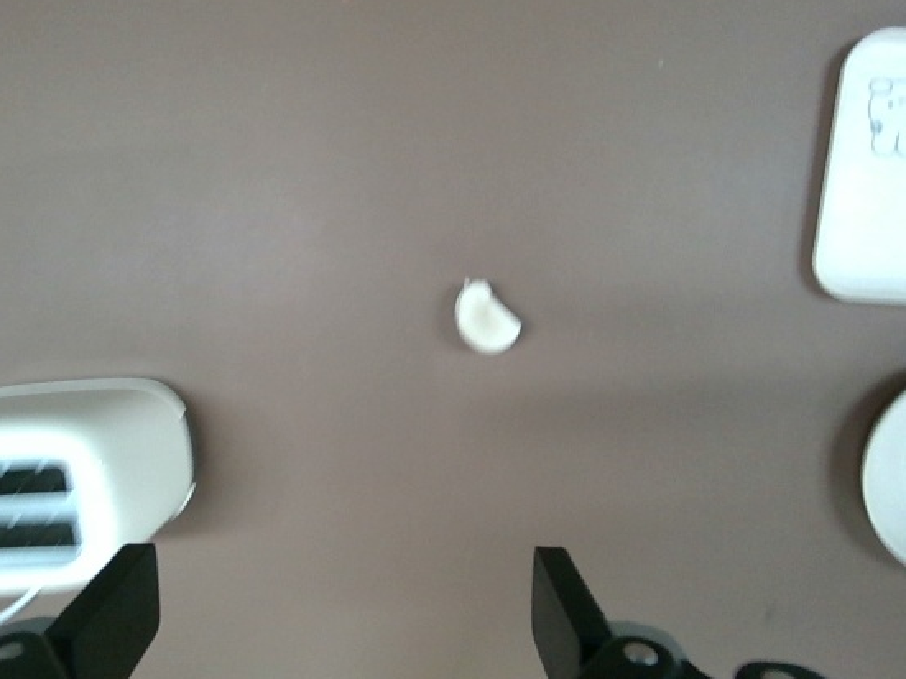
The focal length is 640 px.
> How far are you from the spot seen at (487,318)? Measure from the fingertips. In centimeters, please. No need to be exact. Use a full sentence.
The gap between the jaw tips and the spot seen at (487,318) is about 43 cm.
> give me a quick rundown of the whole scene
A plain brownish-grey surface has a small white piece sitting alone near the centre. A white toaster-like appliance with two dark slots is at the left edge, and a white rounded rectangular item with a faint cartoon drawing and a white round item are cut off at the right. Black gripper fingers show along the bottom.
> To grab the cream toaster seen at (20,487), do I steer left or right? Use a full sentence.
The lateral correction needed for the cream toaster seen at (20,487) is to the left.
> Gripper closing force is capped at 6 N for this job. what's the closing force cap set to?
6 N
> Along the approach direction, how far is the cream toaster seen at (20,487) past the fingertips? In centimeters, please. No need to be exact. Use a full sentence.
The approach depth from the fingertips to the cream toaster seen at (20,487) is about 30 cm.
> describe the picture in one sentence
A wrist camera view of a brownish-grey surface with a small white curved piece near the middle, a white slotted appliance at the left and two white items cut off at the right.
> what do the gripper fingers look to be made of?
black plastic or painted metal
